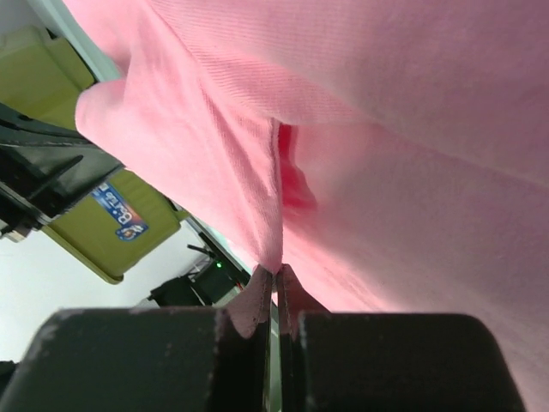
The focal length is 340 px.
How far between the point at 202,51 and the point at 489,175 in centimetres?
11.2

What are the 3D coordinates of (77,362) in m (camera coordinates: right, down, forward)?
(-0.021, 0.017, 0.033)

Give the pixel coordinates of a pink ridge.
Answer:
(412, 172)

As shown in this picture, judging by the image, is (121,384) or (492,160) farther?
(492,160)

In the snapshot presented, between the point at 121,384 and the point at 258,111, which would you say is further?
the point at 258,111

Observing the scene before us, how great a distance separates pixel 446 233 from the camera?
8.9 cm

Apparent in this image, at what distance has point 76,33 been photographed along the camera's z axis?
312 mm

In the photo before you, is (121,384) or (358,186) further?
(358,186)

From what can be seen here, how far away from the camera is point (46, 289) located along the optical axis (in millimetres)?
719

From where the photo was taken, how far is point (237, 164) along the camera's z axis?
0.14 meters

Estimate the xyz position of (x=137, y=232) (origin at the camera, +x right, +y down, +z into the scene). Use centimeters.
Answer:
(-20.6, 4.5, 46.6)

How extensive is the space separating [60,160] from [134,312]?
261 millimetres

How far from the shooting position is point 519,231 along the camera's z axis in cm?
7.2

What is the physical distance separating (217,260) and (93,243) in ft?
0.72

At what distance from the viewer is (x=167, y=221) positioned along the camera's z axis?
0.49 m

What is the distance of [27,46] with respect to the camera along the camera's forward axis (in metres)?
0.35

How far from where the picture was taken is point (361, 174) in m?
0.11

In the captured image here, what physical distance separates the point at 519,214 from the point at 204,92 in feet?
0.41

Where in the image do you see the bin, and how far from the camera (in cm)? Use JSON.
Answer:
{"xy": [95, 233], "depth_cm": 43.0}
